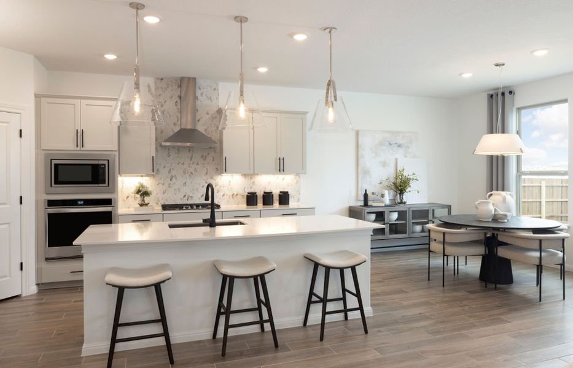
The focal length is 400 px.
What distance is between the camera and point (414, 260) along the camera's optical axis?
6156 mm

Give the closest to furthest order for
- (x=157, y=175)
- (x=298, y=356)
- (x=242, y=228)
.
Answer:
(x=298, y=356), (x=242, y=228), (x=157, y=175)

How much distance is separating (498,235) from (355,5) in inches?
128

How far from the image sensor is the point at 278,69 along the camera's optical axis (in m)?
5.31

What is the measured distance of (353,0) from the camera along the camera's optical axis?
3.22 metres

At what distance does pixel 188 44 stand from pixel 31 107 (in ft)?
6.77

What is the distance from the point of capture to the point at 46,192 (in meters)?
4.78

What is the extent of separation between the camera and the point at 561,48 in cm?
445

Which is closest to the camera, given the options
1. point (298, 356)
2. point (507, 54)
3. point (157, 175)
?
point (298, 356)

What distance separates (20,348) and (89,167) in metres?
2.36

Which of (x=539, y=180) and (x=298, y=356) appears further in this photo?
(x=539, y=180)

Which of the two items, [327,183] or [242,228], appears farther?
[327,183]

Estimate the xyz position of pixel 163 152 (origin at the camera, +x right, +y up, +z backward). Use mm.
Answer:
(-1761, 453, -5781)

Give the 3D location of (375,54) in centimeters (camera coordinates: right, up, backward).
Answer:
(103, 150, -465)

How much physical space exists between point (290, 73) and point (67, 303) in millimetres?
3855

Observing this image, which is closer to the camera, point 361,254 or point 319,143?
point 361,254

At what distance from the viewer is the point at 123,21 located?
11.9 feet

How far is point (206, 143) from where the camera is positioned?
5383 mm

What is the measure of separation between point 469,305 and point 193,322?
2776 mm

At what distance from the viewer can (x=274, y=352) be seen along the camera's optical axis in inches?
120

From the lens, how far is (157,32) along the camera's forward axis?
3.90m

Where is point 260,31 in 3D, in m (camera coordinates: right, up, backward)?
(-0.25, 1.47, -3.89)

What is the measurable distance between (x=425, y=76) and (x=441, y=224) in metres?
2.11
